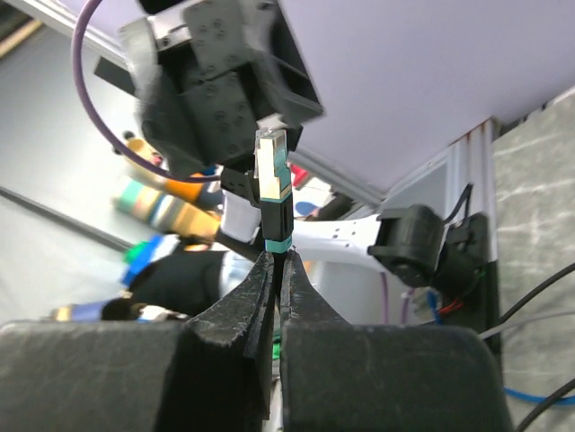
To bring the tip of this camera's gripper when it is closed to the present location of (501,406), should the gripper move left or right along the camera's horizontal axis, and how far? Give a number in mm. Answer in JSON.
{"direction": "right", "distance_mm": 23}

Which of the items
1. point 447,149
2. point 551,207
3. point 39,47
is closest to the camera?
point 551,207

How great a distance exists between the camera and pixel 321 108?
0.195 metres

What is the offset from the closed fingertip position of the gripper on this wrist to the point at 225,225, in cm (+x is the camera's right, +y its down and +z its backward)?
(-9.6, -0.1, -37.5)

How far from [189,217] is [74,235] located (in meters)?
0.869

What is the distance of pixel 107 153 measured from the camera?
2.793 m

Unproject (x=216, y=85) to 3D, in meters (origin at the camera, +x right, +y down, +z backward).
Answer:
(-0.048, -0.079, -0.218)

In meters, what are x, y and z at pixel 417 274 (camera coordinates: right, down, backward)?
(0.144, 0.070, -0.412)

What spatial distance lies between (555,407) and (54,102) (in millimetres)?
3427

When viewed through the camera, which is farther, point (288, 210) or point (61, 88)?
point (61, 88)

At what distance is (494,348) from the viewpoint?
39.8 cm

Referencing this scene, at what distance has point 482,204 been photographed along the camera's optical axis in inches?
20.52

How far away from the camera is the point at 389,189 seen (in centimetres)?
81.0

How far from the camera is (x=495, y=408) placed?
3.0 centimetres

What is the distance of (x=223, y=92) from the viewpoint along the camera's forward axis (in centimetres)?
21.8

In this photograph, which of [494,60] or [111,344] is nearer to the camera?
[111,344]

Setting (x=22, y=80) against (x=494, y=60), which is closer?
(x=494, y=60)

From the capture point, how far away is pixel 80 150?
2.738m

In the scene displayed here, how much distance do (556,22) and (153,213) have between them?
2.627 m

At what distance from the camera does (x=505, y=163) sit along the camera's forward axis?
0.521 meters

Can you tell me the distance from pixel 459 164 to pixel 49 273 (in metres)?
2.786

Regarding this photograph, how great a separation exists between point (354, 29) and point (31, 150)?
295.8cm

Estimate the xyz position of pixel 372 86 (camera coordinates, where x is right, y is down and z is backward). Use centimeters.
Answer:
(13.7, -22.1, -61.4)

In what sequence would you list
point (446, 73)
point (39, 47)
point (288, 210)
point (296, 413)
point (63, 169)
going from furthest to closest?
point (39, 47) > point (63, 169) > point (446, 73) > point (288, 210) > point (296, 413)

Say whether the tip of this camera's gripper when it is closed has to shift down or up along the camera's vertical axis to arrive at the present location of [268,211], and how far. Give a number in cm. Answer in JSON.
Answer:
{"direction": "up", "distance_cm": 1.9}

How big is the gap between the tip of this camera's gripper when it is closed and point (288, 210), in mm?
33

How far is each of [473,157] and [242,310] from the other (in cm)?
60.6
